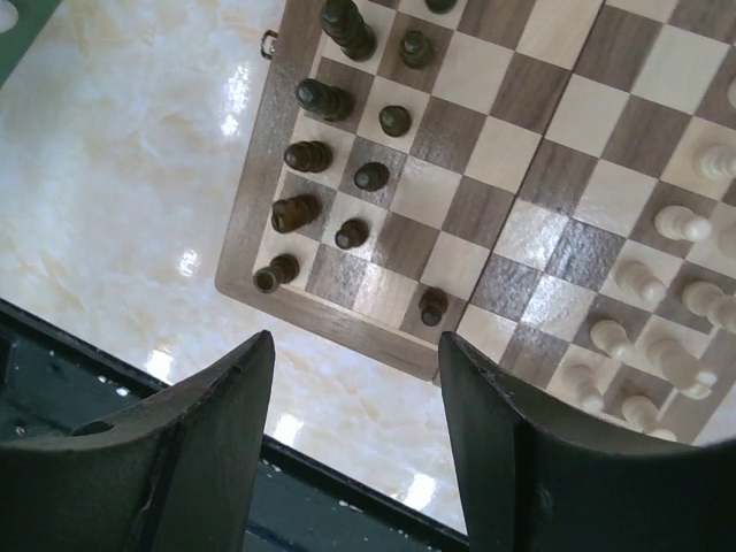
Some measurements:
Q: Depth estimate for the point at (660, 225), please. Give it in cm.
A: Estimated at 21.5 centimetres.
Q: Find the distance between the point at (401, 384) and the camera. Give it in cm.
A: Roughly 29.6 centimetres.
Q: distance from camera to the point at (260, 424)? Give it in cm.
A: Estimated at 12.7 centimetres.
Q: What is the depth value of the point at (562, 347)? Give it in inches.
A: That's 9.6 inches.
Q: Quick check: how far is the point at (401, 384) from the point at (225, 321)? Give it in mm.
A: Around 126 millimetres.
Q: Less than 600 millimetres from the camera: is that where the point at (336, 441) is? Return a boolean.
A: true
